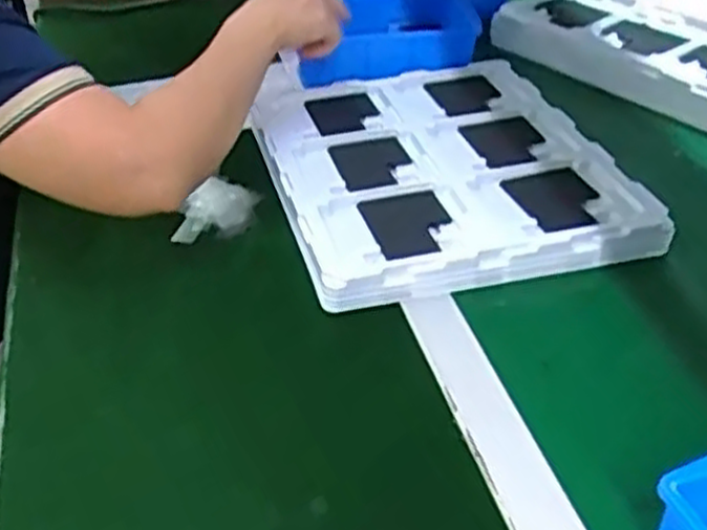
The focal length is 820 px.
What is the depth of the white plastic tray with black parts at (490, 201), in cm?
76.8
